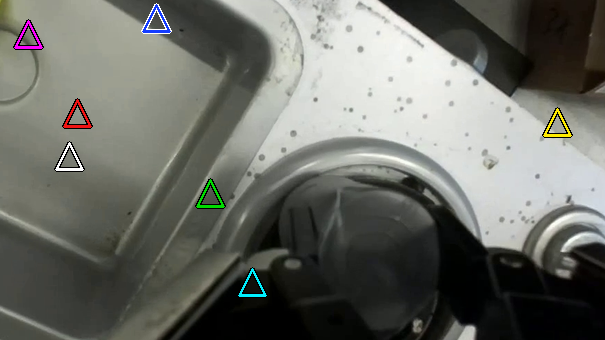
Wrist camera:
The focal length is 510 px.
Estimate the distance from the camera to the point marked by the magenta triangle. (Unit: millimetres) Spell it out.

two hundred sixty-six millimetres

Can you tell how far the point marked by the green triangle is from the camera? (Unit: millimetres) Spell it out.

two hundred thirty-two millimetres

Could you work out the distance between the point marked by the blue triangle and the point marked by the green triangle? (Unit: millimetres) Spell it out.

one hundred eleven millimetres

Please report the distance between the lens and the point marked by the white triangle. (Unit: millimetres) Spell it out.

two hundred eighty millimetres

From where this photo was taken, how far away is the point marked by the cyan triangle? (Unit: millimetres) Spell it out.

one hundred twenty-two millimetres

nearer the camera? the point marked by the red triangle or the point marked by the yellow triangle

the point marked by the red triangle

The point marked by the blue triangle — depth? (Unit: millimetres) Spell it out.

two hundred seventy-seven millimetres

